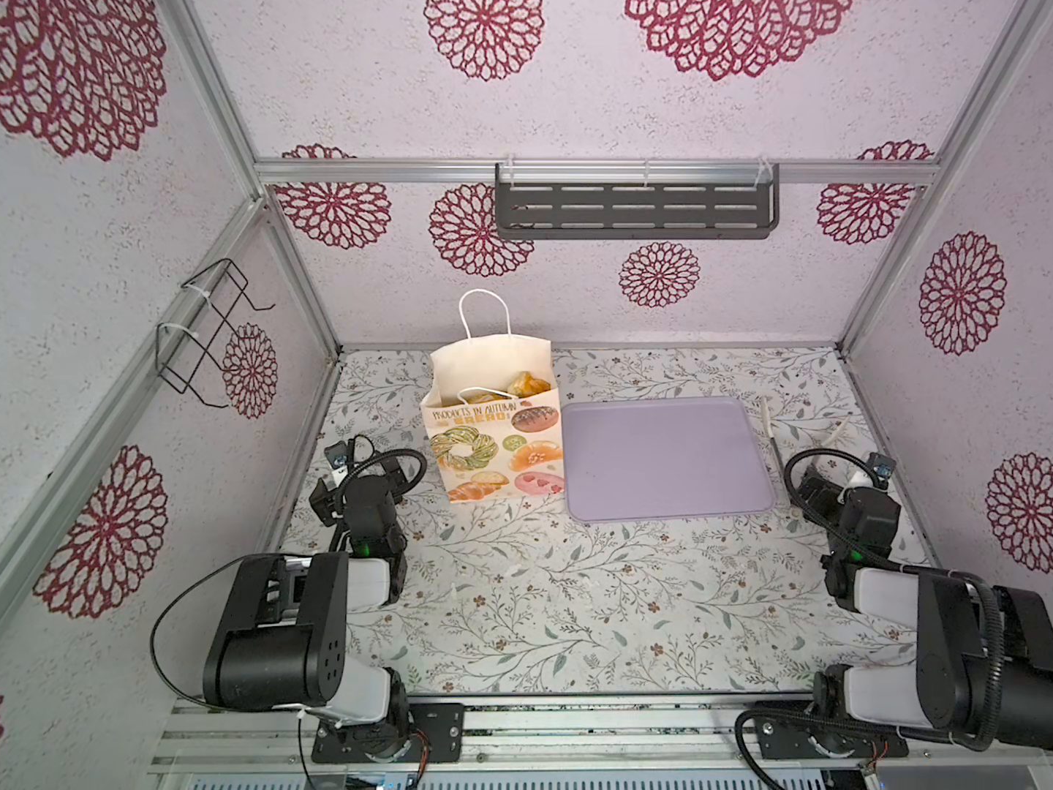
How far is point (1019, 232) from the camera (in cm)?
81.3
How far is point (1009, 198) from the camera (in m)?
0.832
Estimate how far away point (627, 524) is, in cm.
96.0
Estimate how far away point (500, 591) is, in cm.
88.5
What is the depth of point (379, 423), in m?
1.105
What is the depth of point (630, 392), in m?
1.165
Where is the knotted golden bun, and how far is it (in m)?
(524, 385), 0.900 m
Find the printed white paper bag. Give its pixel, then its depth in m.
(493, 418), 0.830 m
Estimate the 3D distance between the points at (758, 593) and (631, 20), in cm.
89.7
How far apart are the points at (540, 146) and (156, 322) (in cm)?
63.6
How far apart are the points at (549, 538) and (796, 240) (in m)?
0.754
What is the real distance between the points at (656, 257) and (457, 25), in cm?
53.8
